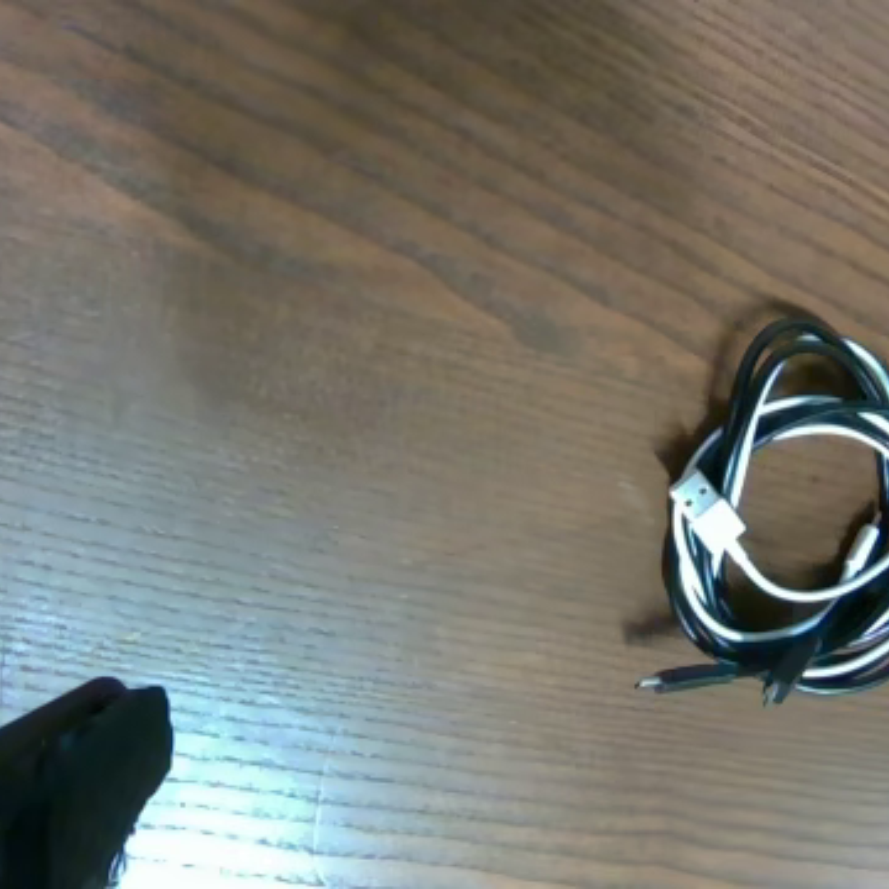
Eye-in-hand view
### Lateral offset direction of the white plug seen at 705,514 relative to the TCP: left or right?
Right

### How far to go forward till I'm level with the white plug seen at 705,514 (cm)?
14.7 cm

